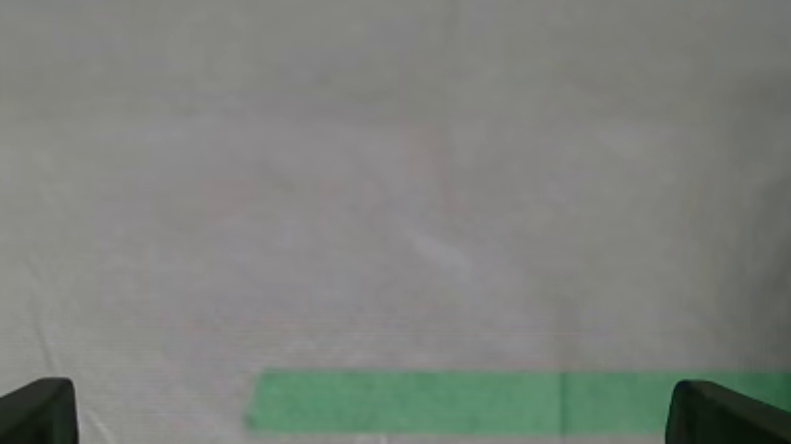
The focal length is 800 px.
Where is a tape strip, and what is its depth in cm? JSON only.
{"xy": [295, 402], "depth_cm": 24.1}
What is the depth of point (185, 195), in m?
0.242
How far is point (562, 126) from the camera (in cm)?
24.3
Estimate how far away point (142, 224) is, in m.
0.242
